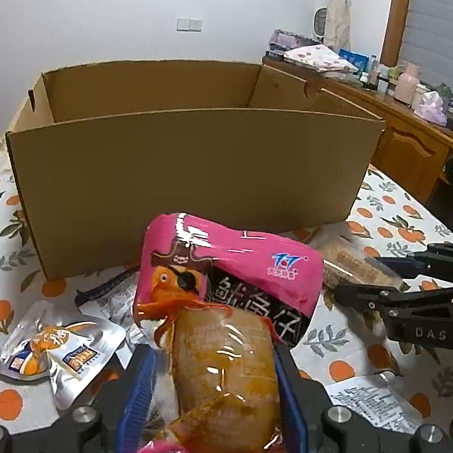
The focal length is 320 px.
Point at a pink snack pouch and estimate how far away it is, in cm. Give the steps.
Pixel: (269, 276)
Endpoints: (141, 263), (319, 293)
Span in the image = sqrt((319 - 141)^2 + (293 - 263)^2) = 181 px
Physical span: about 7.3 cm
Depth = focal length * physical span / span in the image = 320 * 7.3 / 181 = 12.9 cm
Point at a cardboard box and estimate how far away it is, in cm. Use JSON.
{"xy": [113, 145], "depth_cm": 17.2}
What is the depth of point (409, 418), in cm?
15.3
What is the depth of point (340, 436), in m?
0.07
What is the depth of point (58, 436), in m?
0.06
